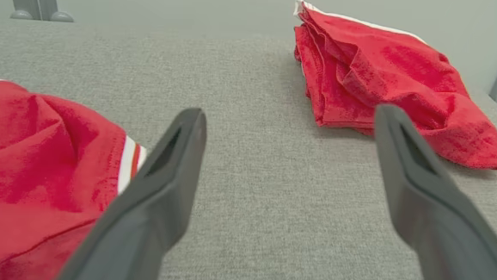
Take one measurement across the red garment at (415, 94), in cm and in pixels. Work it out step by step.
Actual size ≈ 14.7 cm
Endpoints: (297, 59), (485, 115)
Size in the image = √((485 − 297)² + (115 − 59)²) = 196 px
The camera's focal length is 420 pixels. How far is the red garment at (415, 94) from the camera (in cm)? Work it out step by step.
Depth = focal length × actual size / size in the image = 420 × 14.7 / 196 = 31.5 cm
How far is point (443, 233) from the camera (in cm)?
7.2
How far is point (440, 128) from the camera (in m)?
0.309
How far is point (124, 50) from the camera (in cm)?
40.0
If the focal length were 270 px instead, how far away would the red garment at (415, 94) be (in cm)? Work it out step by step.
Depth = focal length × actual size / size in the image = 270 × 14.7 / 196 = 20.2 cm
